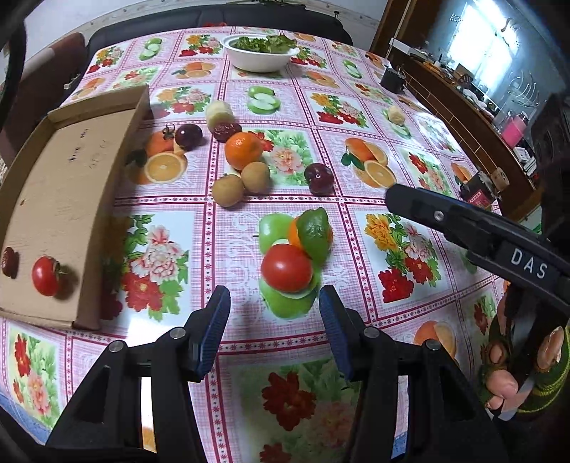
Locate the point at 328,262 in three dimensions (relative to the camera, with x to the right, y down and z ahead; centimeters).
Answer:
(4.4, 2.3, 17.4)

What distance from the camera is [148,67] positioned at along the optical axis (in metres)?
0.297

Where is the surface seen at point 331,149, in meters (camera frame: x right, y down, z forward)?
(0.069, -0.103, 0.247)

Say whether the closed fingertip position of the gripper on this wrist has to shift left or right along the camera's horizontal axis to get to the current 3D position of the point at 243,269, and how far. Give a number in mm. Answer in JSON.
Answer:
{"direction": "left", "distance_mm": 23}

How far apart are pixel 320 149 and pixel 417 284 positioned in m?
0.183

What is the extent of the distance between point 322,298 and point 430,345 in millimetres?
62

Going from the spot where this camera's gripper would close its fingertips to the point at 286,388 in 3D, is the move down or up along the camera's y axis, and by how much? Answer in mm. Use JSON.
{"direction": "down", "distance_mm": 67}

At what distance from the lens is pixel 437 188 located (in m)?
0.260

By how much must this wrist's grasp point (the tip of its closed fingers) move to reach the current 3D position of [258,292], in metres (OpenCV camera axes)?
(-0.012, 0.007, 0.023)

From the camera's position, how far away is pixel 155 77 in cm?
28.5

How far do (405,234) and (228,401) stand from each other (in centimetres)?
22.0

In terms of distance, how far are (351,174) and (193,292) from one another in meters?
0.200

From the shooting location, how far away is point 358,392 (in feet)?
0.393

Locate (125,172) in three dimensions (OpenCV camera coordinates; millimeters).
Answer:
(-154, -64, 184)

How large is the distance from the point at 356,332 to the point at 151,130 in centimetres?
28.4

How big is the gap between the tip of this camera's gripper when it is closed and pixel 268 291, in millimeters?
25

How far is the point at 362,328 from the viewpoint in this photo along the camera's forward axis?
0.261 ft

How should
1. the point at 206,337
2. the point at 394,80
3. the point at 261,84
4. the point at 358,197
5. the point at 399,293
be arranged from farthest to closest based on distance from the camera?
1. the point at 394,80
2. the point at 261,84
3. the point at 358,197
4. the point at 399,293
5. the point at 206,337

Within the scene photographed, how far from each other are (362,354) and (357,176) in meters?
0.207

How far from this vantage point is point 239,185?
0.571 feet

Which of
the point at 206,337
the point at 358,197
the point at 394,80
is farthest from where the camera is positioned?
the point at 394,80

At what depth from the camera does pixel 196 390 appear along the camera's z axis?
10.9 cm

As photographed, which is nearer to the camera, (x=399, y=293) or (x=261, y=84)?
(x=399, y=293)

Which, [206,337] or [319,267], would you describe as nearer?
[206,337]

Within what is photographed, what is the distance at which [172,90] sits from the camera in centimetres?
26.4

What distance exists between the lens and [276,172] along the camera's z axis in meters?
0.212
